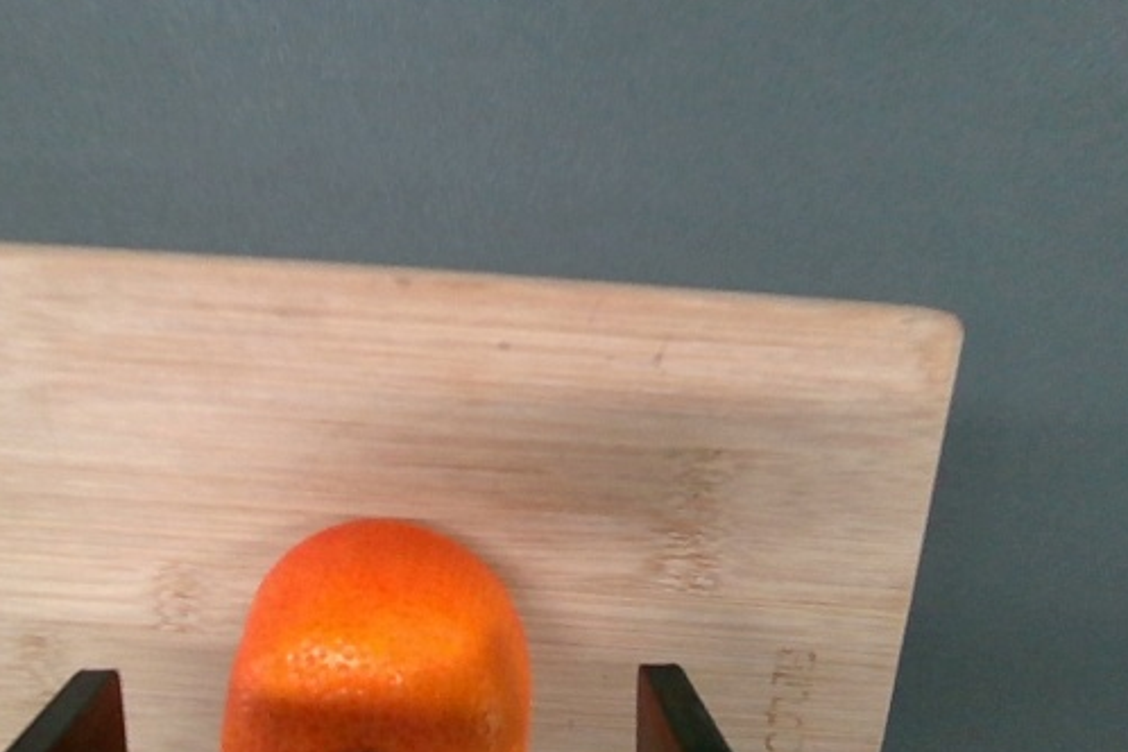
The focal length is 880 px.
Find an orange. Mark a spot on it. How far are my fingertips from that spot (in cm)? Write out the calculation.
Where the fingertips would meet: pixel (384, 724), depth ~ 16.4 cm
Orange: pixel (379, 728), depth ~ 16.4 cm
Forward = object depth - fingertip depth = 16.4 - 16.4 = 0.0 cm
Right of the fingertips ~ -0.1 cm
Down from the fingertips ~ 0.1 cm
Total distance = sqrt(forward**2 + right**2 + down**2) = sqrt(0.0**2 + (-0.1)**2 + 0.1**2) = 0.1 cm
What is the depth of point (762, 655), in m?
0.214
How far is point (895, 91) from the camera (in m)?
0.200
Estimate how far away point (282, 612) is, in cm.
17.7
